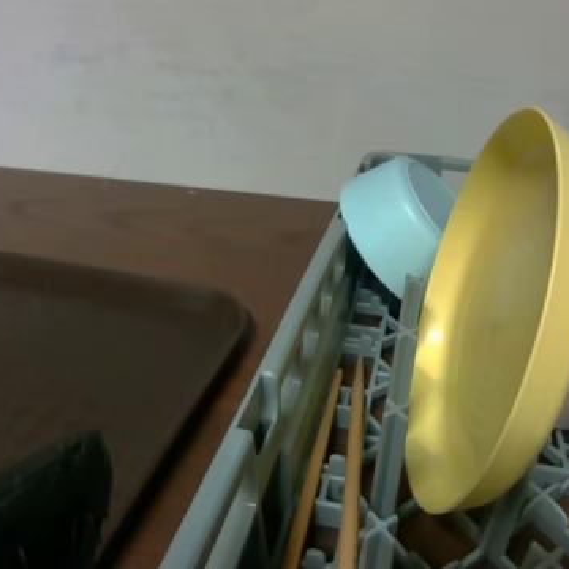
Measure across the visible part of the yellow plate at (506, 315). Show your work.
Physical size ≈ 14.8 cm
Opposite edges: (461, 508), (551, 120)
Size in pixels = sqrt((551 - 461)^2 + (508 - 120)^2) = 398 px
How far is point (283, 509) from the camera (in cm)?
24.3
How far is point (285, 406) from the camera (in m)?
0.23
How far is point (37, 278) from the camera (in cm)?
43.5
